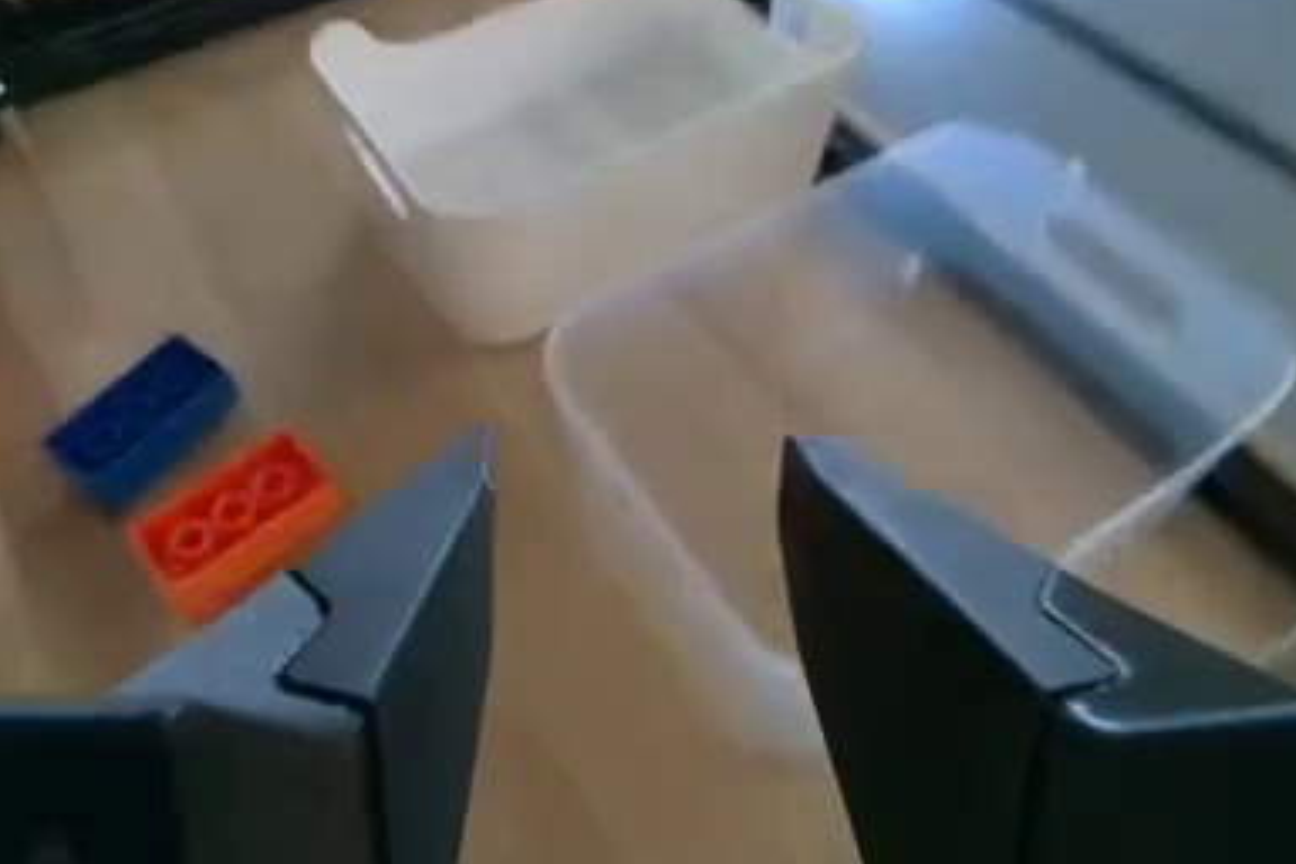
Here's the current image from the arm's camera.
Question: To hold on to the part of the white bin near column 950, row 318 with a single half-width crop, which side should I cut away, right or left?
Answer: left

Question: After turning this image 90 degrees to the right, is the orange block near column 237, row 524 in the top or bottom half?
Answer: top

